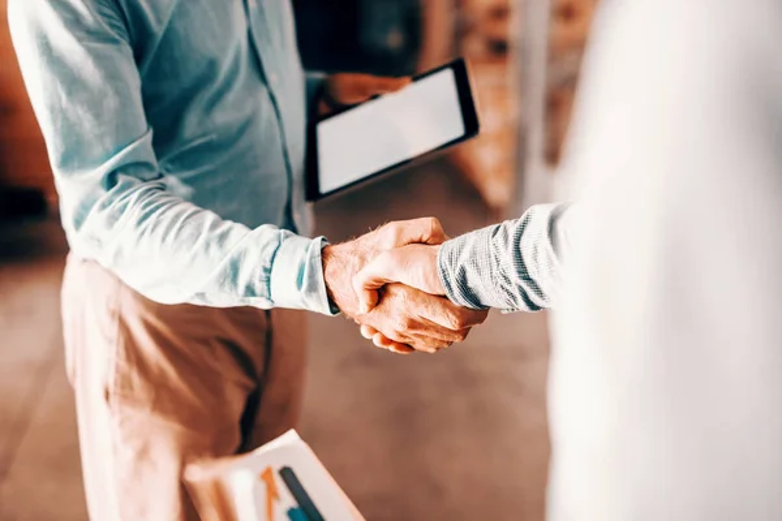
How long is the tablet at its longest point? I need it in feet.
Roughly 0.7 feet.
